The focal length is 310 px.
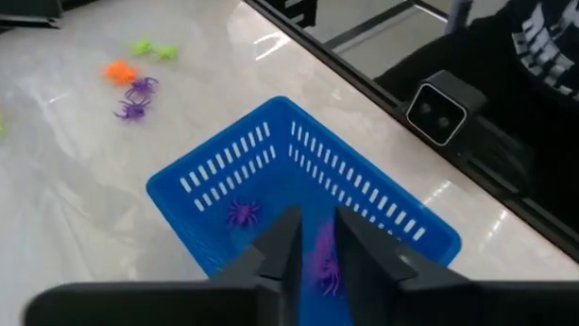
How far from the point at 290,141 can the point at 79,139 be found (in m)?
0.196

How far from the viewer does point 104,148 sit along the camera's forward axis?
27.1cm

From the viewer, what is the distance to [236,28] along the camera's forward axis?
14.44 inches

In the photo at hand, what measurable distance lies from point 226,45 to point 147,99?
0.110m

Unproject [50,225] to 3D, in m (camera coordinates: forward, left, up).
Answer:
(0.231, 0.183, -0.048)

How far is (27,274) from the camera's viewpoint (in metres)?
0.211

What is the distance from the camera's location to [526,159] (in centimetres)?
23.1

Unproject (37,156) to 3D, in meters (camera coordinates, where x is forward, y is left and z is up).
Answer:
(0.266, 0.222, 0.006)

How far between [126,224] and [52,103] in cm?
16.7

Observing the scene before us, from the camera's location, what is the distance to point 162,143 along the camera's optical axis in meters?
0.274

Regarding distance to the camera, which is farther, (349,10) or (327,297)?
(349,10)

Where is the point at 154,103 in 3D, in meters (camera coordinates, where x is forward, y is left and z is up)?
(0.300, 0.133, 0.058)

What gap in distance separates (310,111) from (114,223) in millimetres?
192

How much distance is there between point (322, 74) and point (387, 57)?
1.432 metres

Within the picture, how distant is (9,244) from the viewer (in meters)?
0.223

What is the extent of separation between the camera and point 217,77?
320mm

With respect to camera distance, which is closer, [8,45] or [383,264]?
[383,264]

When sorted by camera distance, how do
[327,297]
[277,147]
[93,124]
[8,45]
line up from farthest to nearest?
[8,45] → [93,124] → [277,147] → [327,297]

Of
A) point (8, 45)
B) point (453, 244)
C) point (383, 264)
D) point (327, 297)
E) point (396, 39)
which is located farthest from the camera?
point (396, 39)

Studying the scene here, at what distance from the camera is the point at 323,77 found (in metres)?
0.318

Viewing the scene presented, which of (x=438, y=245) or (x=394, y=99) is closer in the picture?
(x=438, y=245)

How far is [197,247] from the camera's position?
0.168 m

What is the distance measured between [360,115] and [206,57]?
181 millimetres
